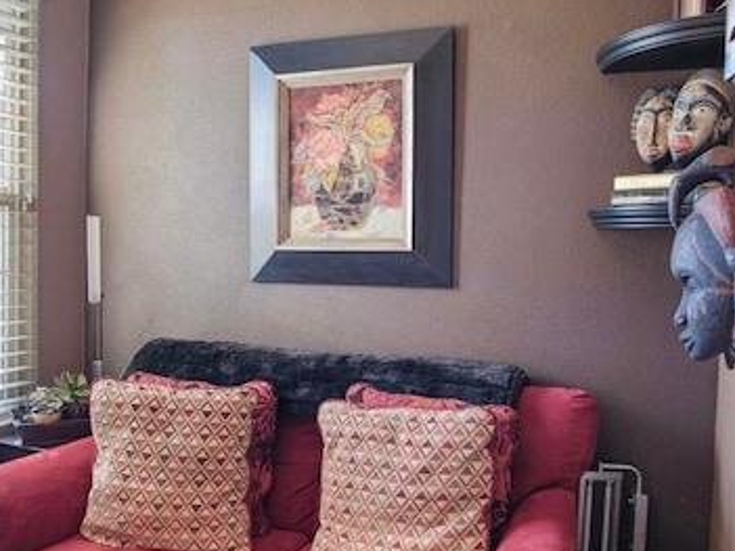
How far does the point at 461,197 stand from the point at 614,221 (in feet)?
1.71

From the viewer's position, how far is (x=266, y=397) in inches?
92.6

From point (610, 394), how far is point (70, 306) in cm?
203

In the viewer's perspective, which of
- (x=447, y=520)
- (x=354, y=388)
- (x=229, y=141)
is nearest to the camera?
(x=447, y=520)

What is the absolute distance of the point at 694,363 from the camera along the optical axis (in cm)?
233

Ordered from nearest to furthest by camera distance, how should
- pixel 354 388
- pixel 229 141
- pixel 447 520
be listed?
pixel 447 520, pixel 354 388, pixel 229 141

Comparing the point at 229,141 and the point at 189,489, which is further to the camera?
the point at 229,141

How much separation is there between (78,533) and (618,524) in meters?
1.61

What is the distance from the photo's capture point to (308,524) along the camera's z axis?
238 centimetres

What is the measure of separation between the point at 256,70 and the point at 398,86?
0.56 meters

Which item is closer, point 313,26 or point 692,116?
point 692,116

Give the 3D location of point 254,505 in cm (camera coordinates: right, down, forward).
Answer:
(-34, 67, 227)

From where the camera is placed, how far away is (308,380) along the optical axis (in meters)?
2.45

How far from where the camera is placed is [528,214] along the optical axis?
8.05 ft

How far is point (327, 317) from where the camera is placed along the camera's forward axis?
107 inches

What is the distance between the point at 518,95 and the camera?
7.99 ft

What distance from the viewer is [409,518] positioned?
197cm

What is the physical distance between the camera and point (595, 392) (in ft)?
7.98

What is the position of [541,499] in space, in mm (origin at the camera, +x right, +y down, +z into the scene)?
(469, 604, 2141)

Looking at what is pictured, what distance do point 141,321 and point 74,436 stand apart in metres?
0.55

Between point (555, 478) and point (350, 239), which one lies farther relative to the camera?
point (350, 239)

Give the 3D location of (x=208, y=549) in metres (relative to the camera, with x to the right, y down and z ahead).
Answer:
(-0.44, 0.75, 2.14)

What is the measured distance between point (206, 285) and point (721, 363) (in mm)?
1763
